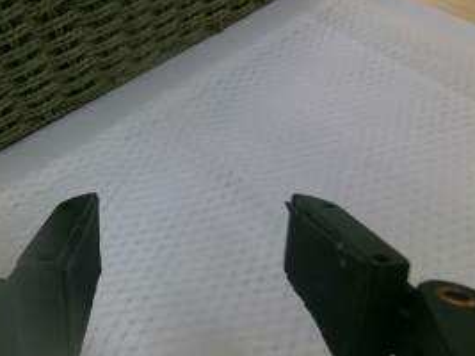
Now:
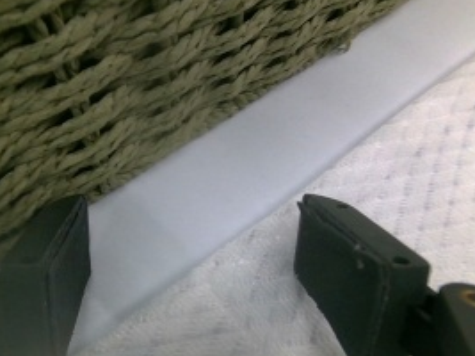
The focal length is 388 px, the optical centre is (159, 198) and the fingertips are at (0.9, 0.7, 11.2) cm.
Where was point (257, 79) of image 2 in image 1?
[177, 40]
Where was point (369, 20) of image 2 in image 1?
[230, 18]
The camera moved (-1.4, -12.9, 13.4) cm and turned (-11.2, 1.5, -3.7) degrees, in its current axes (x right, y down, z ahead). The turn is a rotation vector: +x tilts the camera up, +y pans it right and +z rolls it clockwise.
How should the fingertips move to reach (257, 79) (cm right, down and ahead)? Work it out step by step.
Match in image 1: (177, 40)
Lens distortion: small
With the camera's turn undone = (177, 40) rotated by (11.2, -1.5, 3.7) degrees = (182, -56)
Parallax in y = -56 - 79 = -135 px
Pixels from centre = -56 - 198 = -254 px
Depth = (focal length * move down - pixels from centre * move ahead) / parallax = (388 * (-12.9) - (-254) * 13.4) / (-135) = (-5005.2 - (-3403.6)) / (-135) = -1601.6 / (-135) = 11.9 cm
Right of the camera = (x - centre x) * depth / focal length = (257 - 159) * 11.9 / 388 = 3.0 cm
Down from the camera = (y - centre y) * depth / focal length = (79 - 198) * 11.9 / 388 = -3.6 cm
Offset = (right, down, depth) - fingertips = (3.0, -3.6, 11.9) - (0.9, 0.7, 11.2) = (2.1, -4.3, 0.7) cm
Between the fingers? no
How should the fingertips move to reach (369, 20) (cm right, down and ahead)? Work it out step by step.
Match in image 1: (230, 18)
Lens distortion: small
With the camera's turn undone = (230, 18) rotated by (11.2, -1.5, 3.7) degrees = (243, -78)
Parallax in x = 243 - 369 = -126 px
Pixels from centre = 243 - 159 = 84 px
Depth = (focal length * move right - pixels from centre * move ahead) / parallax = (388 * (-1.4) - 84 * 13.4) / (-126) = (-543.2 - 1125.6) / (-126) = -1668.8 / (-126) = 13.2 cm
Right of the camera = (x - centre x) * depth / focal length = (369 - 159) * 13.2 / 388 = 7.1 cm
Down from the camera = (y - centre y) * depth / focal length = (20 - 198) * 13.2 / 388 = -6.1 cm
Offset = (right, down, depth) - fingertips = (7.1, -6.1, 13.2) - (0.9, 0.7, 11.2) = (6.2, -6.8, 2.0) cm
Between the fingers? no
